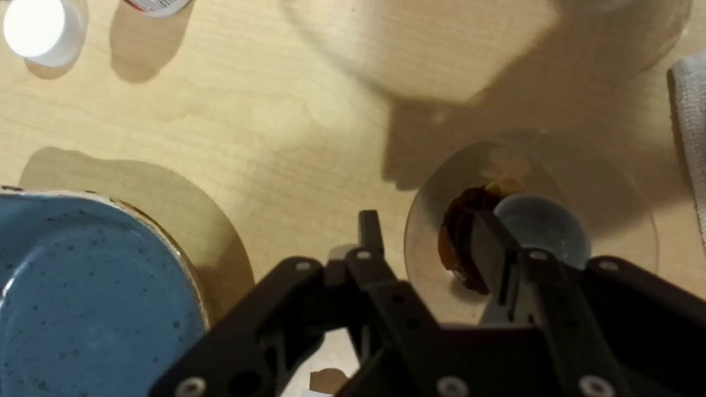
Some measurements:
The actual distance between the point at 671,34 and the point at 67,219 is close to 0.345 meters.
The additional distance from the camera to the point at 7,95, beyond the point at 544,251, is 0.141 meters.
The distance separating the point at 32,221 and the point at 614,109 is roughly 0.326 meters.
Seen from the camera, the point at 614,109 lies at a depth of 0.210 meters.
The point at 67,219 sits 0.236 meters from the camera.
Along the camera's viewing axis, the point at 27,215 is 0.229 meters out.
